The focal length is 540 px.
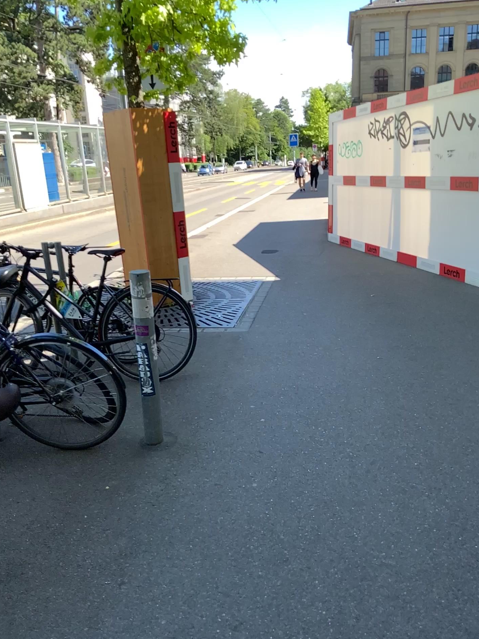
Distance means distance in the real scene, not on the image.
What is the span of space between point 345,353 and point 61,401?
82.1 inches

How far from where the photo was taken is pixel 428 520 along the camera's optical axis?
7.12 ft

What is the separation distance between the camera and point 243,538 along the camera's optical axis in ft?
7.06

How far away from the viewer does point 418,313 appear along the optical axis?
4917 millimetres

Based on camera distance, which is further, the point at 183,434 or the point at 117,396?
the point at 183,434

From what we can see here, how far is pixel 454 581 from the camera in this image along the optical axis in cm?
187

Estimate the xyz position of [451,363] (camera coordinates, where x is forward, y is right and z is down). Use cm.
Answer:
(374, 147, 31)

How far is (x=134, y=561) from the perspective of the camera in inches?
81.5

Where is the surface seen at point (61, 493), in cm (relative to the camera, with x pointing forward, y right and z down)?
(255, -84, 82)

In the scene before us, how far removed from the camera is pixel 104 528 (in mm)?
2274

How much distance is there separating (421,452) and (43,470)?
1.90 metres

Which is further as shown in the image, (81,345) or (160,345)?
(160,345)

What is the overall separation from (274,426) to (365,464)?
608 millimetres

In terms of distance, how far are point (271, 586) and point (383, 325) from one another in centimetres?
307

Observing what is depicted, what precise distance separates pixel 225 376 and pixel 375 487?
160 centimetres

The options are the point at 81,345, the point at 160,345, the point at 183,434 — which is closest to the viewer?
the point at 81,345

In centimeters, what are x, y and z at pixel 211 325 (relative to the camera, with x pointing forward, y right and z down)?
(500, -26, 6)

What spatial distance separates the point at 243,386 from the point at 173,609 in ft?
6.15

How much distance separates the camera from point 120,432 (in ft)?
10.2

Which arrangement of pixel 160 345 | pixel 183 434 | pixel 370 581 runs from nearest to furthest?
pixel 370 581 → pixel 183 434 → pixel 160 345

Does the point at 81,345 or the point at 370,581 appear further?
the point at 81,345

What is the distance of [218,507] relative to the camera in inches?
92.7

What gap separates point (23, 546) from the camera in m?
2.21
